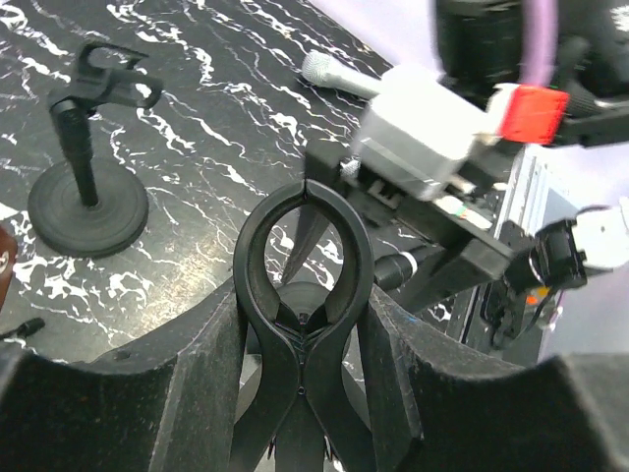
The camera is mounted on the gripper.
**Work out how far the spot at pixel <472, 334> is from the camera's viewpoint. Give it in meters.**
It's 0.554m away.

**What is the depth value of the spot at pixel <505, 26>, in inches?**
Looks like 7.0in.

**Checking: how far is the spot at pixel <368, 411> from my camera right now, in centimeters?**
Roughly 12.0cm.

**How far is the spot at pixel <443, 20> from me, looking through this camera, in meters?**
The spot at pixel <443, 20> sits about 0.192m away.

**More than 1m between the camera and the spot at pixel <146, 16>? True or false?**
false

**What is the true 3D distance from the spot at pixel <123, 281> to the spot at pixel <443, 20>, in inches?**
Straight line: 14.6in.

